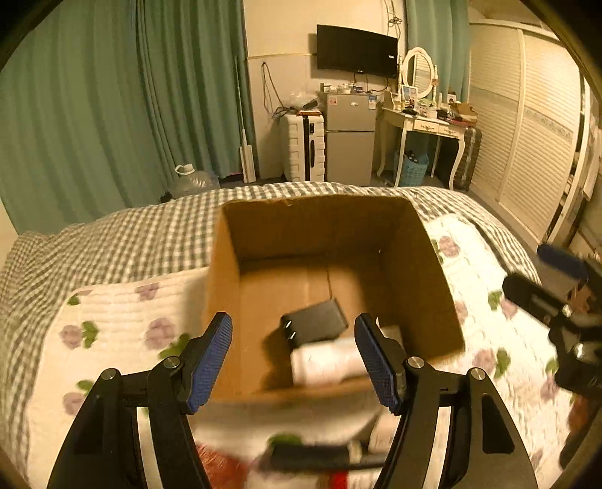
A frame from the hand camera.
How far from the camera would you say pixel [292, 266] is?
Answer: 0.31 metres
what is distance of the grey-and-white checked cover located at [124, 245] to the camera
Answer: 0.35 metres
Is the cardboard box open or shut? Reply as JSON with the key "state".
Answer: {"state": "open"}
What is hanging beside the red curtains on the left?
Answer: Those curtains are green-blue, not red.
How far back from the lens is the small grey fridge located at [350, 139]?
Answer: 1.56 metres
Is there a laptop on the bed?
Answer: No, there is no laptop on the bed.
